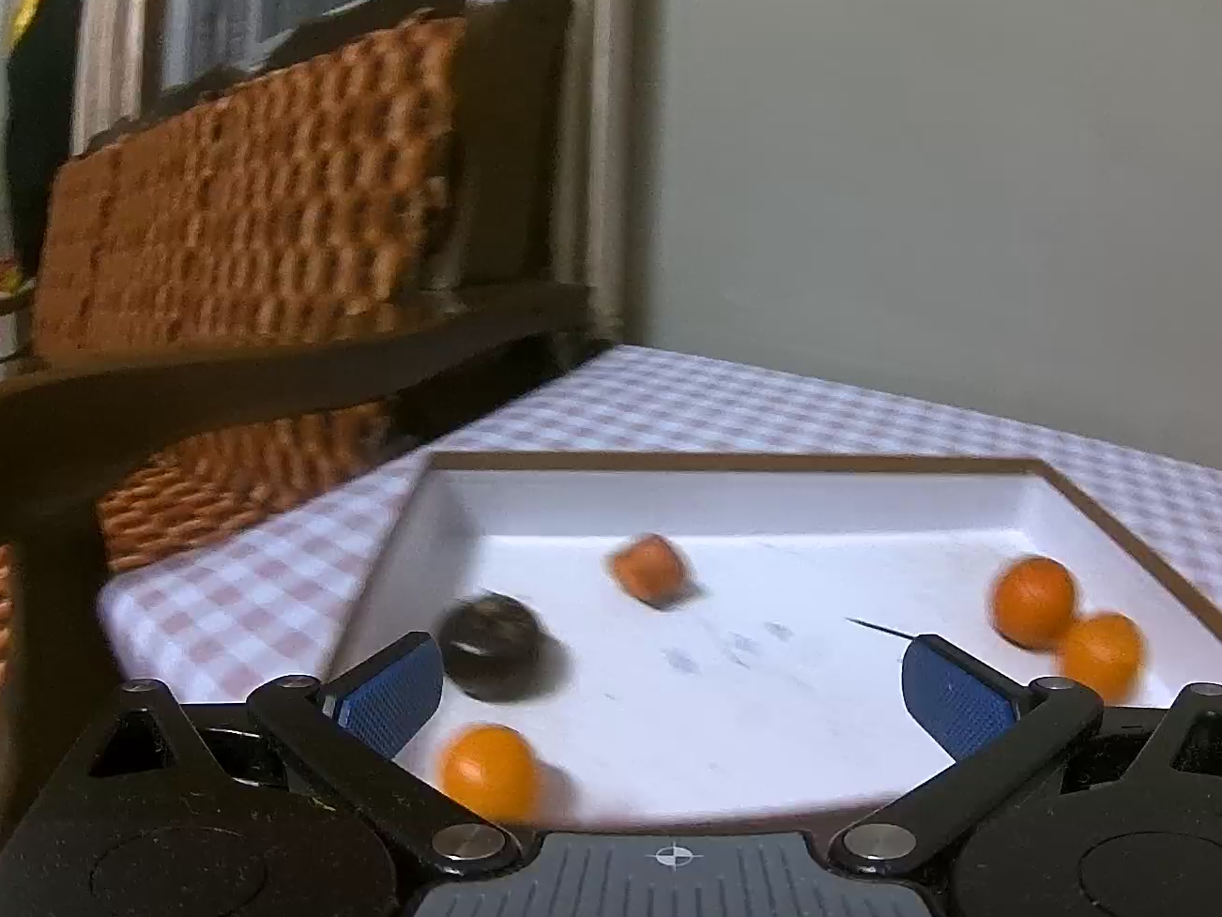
(1) Of the small reddish-orange fruit at (x=649, y=568) and the orange at (x=491, y=770), is the small reddish-orange fruit at (x=649, y=568) the one that isn't nearer the camera?
Solution: yes
(2) Using the usual image convention with the origin at the top-left corner, which has a smaller row index: the small reddish-orange fruit at (x=649, y=568) or the orange at (x=491, y=770)?
Solution: the small reddish-orange fruit
